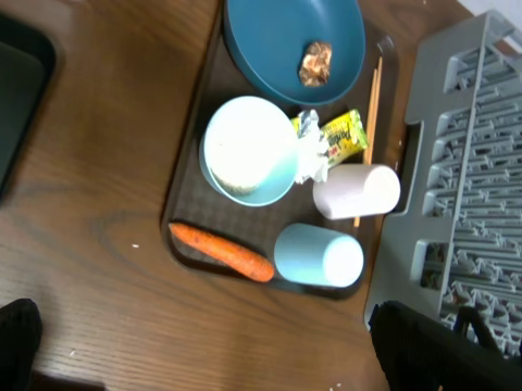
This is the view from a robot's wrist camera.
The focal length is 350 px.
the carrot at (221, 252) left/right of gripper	right
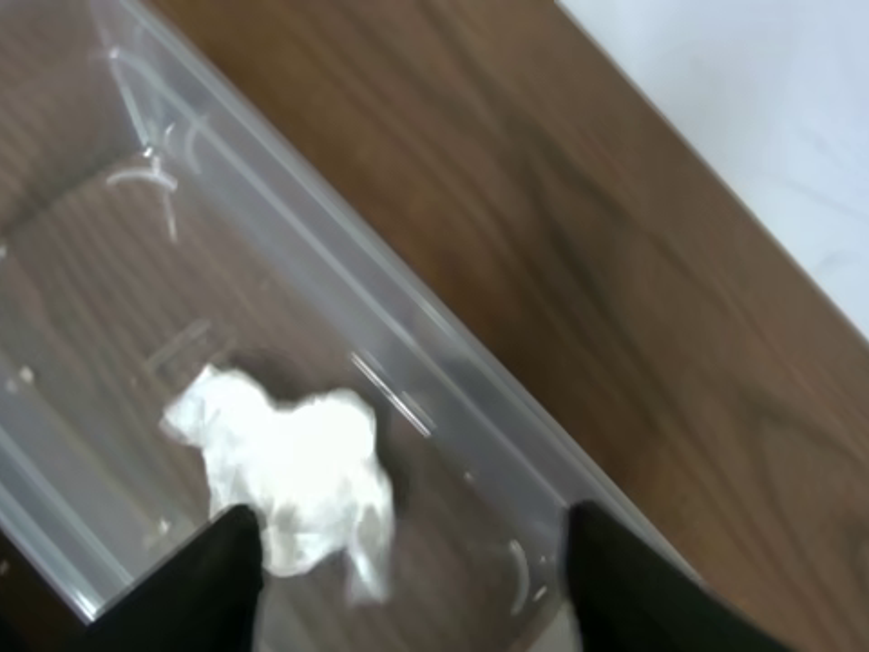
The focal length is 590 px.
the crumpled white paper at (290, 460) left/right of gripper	left
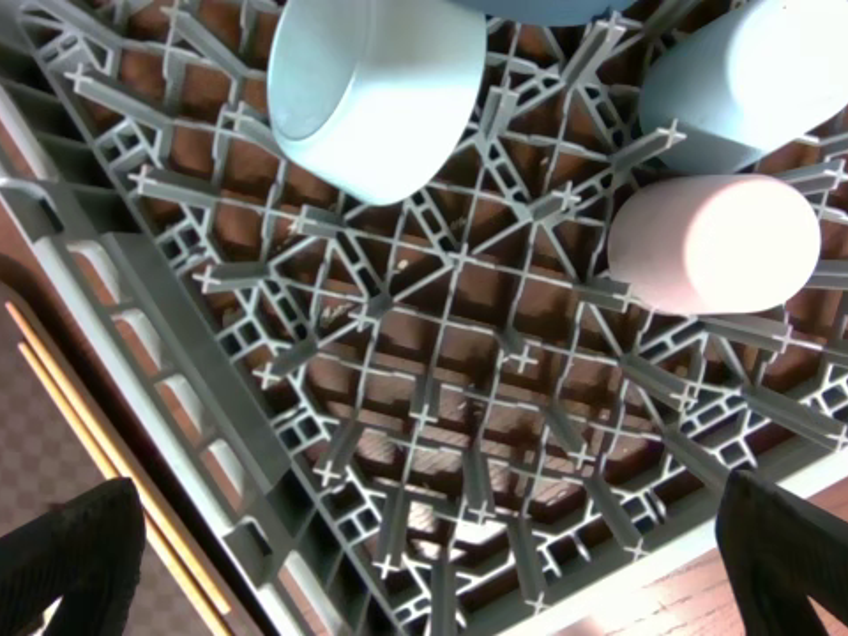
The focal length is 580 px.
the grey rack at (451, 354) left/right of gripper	right
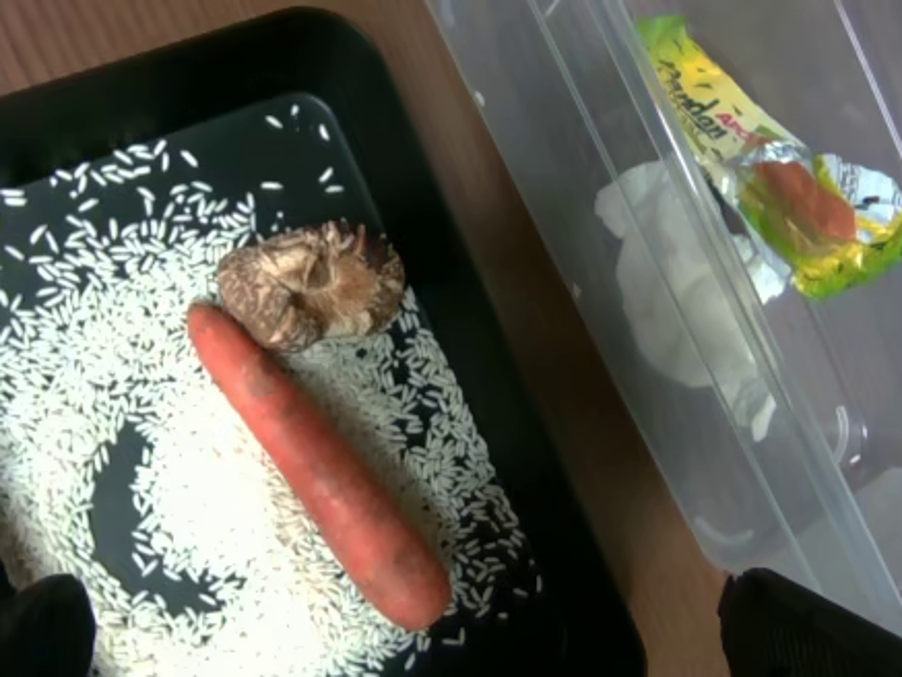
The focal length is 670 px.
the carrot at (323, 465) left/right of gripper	left
